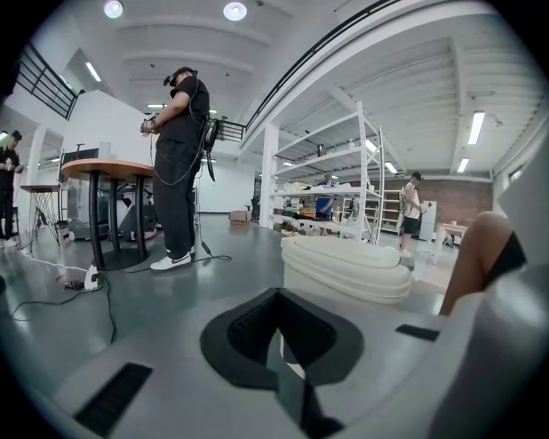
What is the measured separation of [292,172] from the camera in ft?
8.10

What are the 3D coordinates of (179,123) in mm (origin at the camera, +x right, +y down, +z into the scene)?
(-647, -658, 692)

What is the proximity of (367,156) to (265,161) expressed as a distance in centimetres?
212.4

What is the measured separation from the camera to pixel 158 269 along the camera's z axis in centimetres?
75.8

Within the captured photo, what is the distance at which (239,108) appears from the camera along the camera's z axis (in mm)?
5317

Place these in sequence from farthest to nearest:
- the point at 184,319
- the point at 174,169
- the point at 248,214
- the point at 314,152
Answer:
the point at 248,214
the point at 314,152
the point at 174,169
the point at 184,319

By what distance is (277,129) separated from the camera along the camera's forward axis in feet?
9.12

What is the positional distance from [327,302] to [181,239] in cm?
101.5

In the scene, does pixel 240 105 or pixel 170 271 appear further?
pixel 240 105

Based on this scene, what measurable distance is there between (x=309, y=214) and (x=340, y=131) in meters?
1.41

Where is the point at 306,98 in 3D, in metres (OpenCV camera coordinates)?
(0.552, -2.087, 1.809)

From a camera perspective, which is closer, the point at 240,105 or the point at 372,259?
the point at 372,259

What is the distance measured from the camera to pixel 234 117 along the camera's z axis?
594.8 centimetres

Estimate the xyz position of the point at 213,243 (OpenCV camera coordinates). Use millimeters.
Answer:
(-759, 304, 1573)

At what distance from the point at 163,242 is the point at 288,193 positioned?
2.00m

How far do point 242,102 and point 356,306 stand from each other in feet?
24.18

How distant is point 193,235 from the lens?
106.1 cm

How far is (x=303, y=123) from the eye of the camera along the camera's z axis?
2910mm

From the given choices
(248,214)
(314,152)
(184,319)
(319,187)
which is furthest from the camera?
(248,214)

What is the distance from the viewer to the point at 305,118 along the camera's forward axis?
2.71 metres

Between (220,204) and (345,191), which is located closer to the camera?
(345,191)

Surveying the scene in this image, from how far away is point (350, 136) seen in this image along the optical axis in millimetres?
1613

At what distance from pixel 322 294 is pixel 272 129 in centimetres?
334.5
